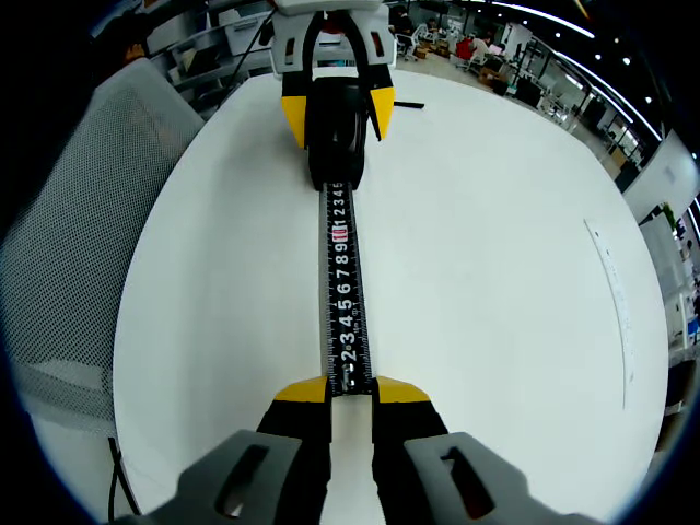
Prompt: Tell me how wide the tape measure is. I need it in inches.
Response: Around 0.8 inches

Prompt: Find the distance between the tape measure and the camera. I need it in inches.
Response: Around 4.6 inches

